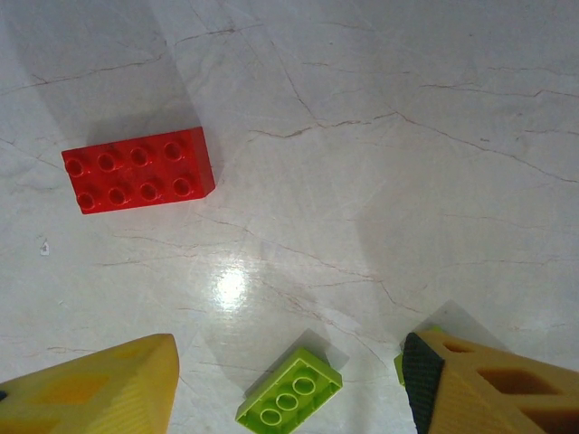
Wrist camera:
Q: After img = np.fliplr(img), which side of the red studded plastic brick located at (157, 169) is the green brick located at (304, 382) on, left or right?
A. right B. left
A: B
Q: Which side edge of the image is the red studded plastic brick located at (157, 169) close to, right or left?
A. left B. right
A: A
